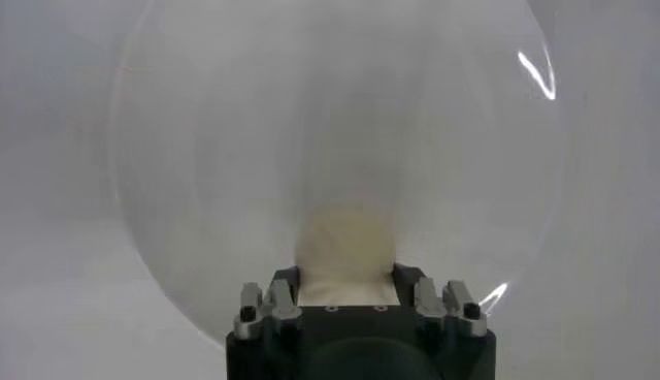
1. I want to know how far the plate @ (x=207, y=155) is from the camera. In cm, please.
23.5 cm
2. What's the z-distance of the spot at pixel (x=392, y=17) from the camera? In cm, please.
24.4 cm
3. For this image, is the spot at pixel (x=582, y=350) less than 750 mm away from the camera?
yes
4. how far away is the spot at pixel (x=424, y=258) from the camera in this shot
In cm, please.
28.1 cm
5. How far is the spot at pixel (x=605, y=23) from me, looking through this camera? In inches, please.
11.6 in
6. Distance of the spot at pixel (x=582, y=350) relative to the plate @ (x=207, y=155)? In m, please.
0.408 m
